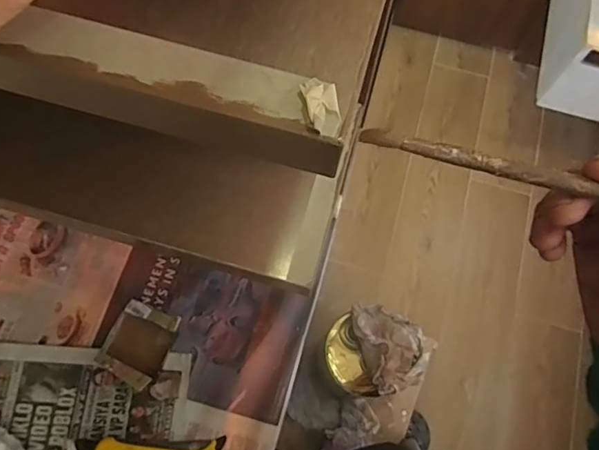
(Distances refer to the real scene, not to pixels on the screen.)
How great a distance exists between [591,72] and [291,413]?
1.036 meters

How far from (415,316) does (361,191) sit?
414mm

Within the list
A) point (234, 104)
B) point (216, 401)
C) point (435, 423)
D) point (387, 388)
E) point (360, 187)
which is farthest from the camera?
point (360, 187)

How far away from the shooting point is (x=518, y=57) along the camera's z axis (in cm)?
170.6

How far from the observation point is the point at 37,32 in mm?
220

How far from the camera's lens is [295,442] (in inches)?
43.46

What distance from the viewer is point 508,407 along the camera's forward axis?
139.9cm

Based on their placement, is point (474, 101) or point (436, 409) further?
point (474, 101)

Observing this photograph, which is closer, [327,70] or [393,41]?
[327,70]

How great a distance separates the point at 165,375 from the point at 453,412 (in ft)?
3.293

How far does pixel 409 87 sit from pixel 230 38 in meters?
1.600

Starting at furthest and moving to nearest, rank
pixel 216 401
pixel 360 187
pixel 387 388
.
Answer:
pixel 360 187, pixel 387 388, pixel 216 401

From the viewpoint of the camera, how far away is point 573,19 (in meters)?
1.265

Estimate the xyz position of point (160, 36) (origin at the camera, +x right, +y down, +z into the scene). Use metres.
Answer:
(-0.059, -0.080, 0.221)

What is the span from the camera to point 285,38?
222 millimetres

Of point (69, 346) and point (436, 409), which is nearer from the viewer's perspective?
point (69, 346)

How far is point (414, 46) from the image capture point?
174.5cm

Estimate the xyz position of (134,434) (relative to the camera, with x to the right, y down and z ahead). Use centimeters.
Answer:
(-20.1, 25.5, 65.3)

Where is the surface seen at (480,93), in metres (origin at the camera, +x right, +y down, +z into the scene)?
(0.617, -0.447, 1.738)

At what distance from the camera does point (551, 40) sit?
1.399 metres

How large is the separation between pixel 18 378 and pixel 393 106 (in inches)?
53.52

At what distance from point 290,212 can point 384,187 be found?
1.172 metres

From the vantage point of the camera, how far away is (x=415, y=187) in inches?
64.48
